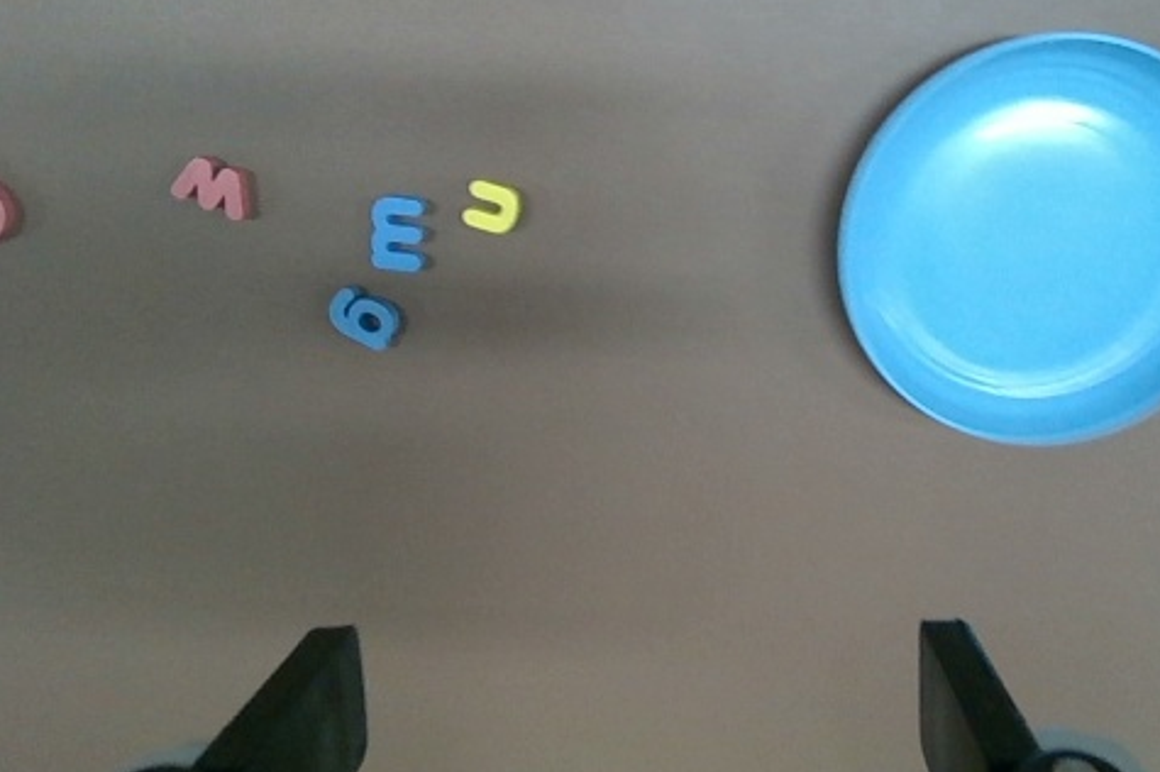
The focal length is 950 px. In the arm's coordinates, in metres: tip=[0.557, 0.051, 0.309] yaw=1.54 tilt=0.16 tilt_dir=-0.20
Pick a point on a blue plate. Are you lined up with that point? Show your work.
Blue plate: at (1056, 216)
Spot straight below the gripper: (694, 243)
Gap right in the image ≈ 0.175 m
Gap up in the image ≈ 0.013 m
Image right, in the arm's axes = (cos(yaw), sin(yaw)) = (cos(1.54), sin(1.54)) = (0.031, 1.000)
Image up, in the arm's axes = (-sin(yaw), cos(yaw)) = (-1.000, 0.031)
Move = gap right * image right + gap up * image up = 0.175 * (0.031, 1.000) + 0.013 * (-1.000, 0.031) = (-0.008, 0.175) m
Goal = tip + move = (0.557, 0.051) + (-0.008, 0.175) = (0.549, 0.226) m
Distance to move = sqrt((-0.008)^2 + 0.175^2) = 0.175 m
Lined up (within 0.02 m)? 0.175 >= 0.02, so no
